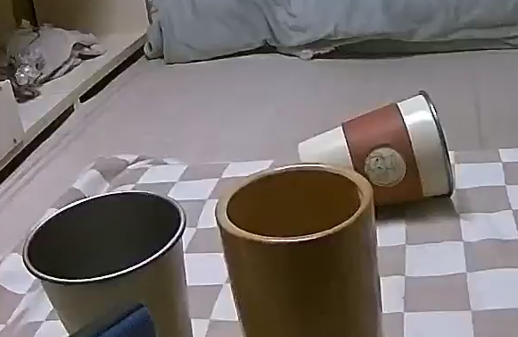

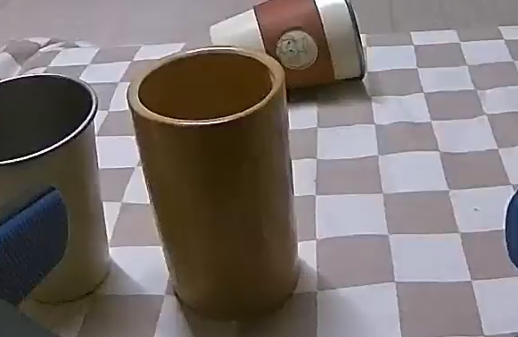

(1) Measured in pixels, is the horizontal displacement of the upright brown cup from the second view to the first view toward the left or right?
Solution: Right.
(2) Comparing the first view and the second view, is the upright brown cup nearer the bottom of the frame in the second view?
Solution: No.
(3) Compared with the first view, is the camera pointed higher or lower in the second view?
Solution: Lower.
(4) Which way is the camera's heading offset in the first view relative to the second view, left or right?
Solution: Left.
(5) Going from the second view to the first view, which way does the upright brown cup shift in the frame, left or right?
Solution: Right.
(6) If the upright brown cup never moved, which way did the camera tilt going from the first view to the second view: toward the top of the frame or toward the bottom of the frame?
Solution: Toward the bottom of the frame.
